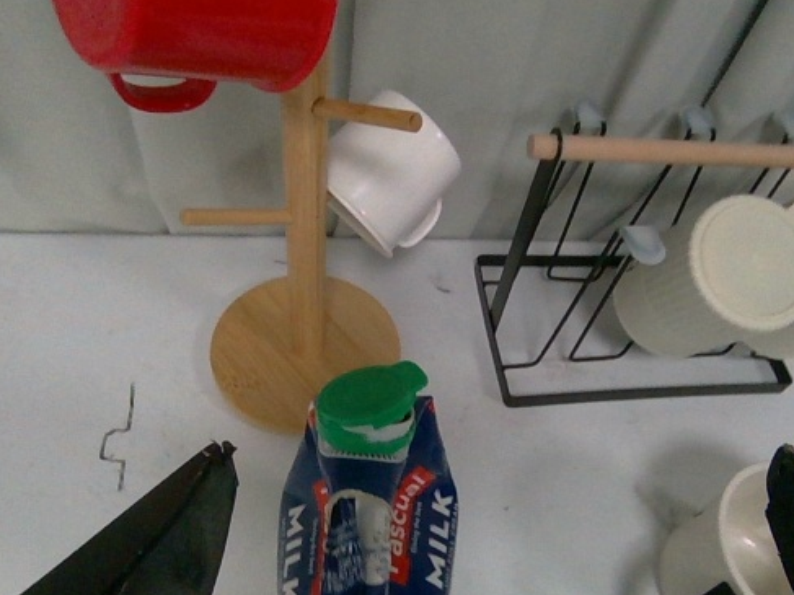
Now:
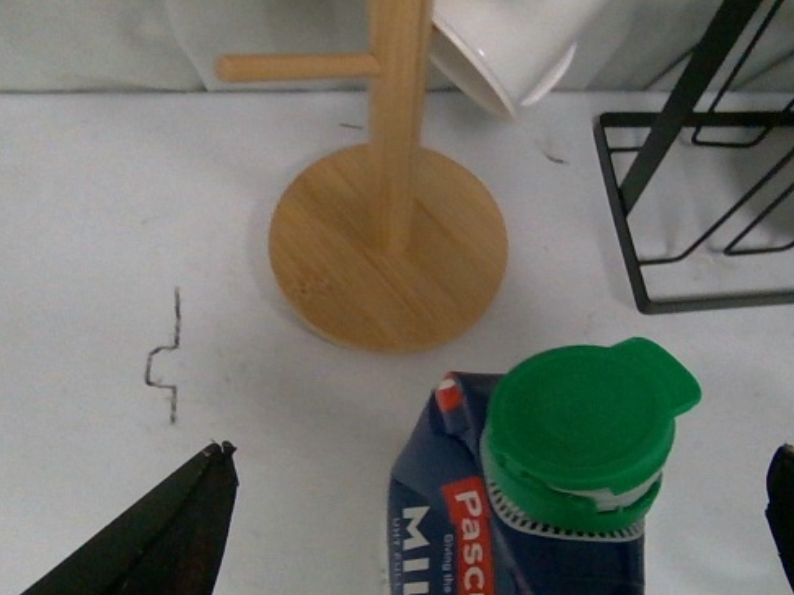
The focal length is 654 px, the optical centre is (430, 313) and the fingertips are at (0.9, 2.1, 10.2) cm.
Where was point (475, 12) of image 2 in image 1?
[358, 185]
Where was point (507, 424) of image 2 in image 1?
[325, 399]
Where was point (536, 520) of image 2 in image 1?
[338, 449]
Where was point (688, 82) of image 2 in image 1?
[519, 232]
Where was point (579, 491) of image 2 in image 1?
[356, 428]
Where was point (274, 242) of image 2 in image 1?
[215, 348]
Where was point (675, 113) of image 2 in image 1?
[515, 255]
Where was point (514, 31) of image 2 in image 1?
[387, 198]
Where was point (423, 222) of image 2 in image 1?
[333, 334]
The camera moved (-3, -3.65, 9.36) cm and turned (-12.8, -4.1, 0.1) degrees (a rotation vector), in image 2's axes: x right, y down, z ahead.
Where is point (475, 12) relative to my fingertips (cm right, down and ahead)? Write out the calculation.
Same point in image 1: (358, 185)
Lens distortion: small
Corrected for the turn = (358, 185) rotated by (12.8, 4.1, -0.1) degrees = (401, 25)
Parallax in x = 401 − 475 = -74 px
Pixels from centre = 401 − 430 = -29 px
Depth = (focal length × move right − pixels from centre × move ahead) ÷ parallax = (654 × (-3) − (-29) × 9.36) ÷ (-74) = (-1962 − (-271.44)) ÷ (-74) = -1690.56 ÷ (-74) = 22.8 cm
Right of the camera = (x − centre x) × depth ÷ focal length = (475 − 430) × 22.8 ÷ 654 = 1.6 cm
Down from the camera = (y − centre y) × depth ÷ focal length = (12 − 313) × 22.8 ÷ 654 = -10.5 cm
From the fingertips = (right, down, depth) − fingertips = (1.6, -10.5, 22.8) − (0.9, 2.1, 10.2) = (0.7, -12.6, 12.6) cm
Between the fingers? no
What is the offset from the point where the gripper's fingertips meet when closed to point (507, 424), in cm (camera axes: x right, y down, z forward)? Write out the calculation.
Same point in image 1: (325, 399)
Lens distortion: small
Corrected for the turn = (325, 399) rotated by (12.8, 4.1, -0.1) degrees = (373, 252)
Parallax in y = 252 − 424 = -172 px
Pixels from centre = 252 − 313 = -61 px
Depth = (focal length × move down − pixels from centre × move ahead) ÷ parallax = (654 × (-3.65) − (-61) × 9.36) ÷ (-172) = (-2387.1 − (-570.96)) ÷ (-172) = -1816.14 ÷ (-172) = 10.6 cm
Right of the camera = (x − centre x) × depth ÷ focal length = (507 − 430) × 10.6 ÷ 654 = 1.2 cm
Down from the camera = (y − centre y) × depth ÷ focal length = (424 − 313) × 10.6 ÷ 654 = 1.8 cm
From the fingertips = (right, down, depth) − fingertips = (1.2, 1.8, 10.6) − (0.9, 2.1, 10.2) = (0.3, -0.3, 0.4) cm
Between the fingers? maybe
